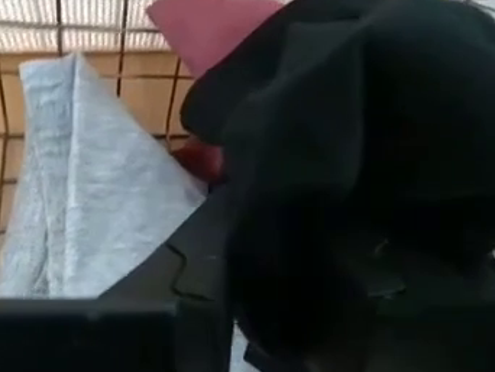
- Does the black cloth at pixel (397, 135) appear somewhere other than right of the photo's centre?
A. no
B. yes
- A.
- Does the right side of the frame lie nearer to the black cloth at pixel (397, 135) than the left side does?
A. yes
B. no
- A.
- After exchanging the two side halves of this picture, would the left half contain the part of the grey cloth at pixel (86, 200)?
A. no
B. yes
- A.
